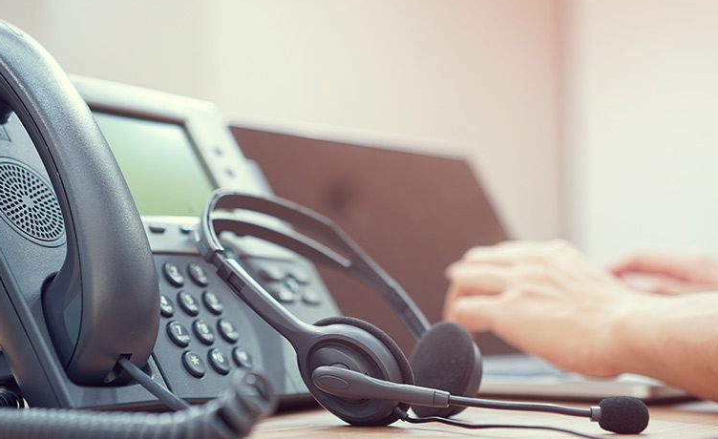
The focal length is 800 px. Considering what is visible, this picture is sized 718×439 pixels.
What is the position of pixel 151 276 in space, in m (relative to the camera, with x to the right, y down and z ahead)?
(-0.08, 0.02, 0.33)

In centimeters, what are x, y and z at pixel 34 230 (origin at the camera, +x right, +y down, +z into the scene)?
(-15, 0, 36)

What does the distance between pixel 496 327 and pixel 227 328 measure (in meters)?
0.26

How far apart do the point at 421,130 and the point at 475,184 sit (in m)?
0.82

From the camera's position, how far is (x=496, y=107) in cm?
192

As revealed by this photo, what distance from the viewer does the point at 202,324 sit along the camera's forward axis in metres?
0.41

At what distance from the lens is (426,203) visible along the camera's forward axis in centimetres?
87

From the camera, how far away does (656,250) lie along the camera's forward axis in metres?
0.82

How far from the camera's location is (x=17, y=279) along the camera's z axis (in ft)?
1.08

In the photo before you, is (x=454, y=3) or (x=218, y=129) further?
(x=454, y=3)

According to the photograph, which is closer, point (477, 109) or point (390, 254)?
point (390, 254)

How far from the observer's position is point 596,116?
211 centimetres

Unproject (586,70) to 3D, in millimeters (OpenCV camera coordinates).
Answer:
(602, -395, 2129)

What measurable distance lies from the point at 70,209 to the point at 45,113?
1.7 inches

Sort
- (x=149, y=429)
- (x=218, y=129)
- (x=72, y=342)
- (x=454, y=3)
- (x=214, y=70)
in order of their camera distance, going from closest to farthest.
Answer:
(x=149, y=429)
(x=72, y=342)
(x=218, y=129)
(x=214, y=70)
(x=454, y=3)

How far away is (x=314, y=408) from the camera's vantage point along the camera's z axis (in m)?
0.46

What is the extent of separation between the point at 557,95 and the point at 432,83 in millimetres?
540

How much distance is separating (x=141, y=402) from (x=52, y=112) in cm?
13

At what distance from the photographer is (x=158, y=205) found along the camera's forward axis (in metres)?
0.47

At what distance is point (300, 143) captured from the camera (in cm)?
77

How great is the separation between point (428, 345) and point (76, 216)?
205mm

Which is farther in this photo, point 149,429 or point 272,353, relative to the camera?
point 272,353

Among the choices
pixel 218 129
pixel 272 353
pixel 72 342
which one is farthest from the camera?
pixel 218 129
